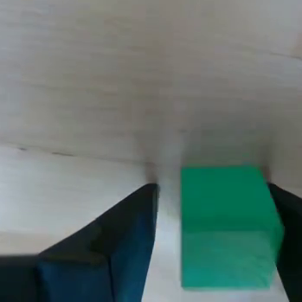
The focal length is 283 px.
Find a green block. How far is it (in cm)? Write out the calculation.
Pixel: (223, 224)
Endpoints: (182, 228), (281, 227)
Size in the image = √((281 − 182)² + (228 − 227)²) = 99 px
Actual size ≈ 2.9 cm
Distance from the camera = focal length × actual size ÷ size in the image = 283 × 2.9 ÷ 99 = 8.3 cm
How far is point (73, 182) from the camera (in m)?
0.113
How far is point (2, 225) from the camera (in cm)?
12.5
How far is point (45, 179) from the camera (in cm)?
11.1
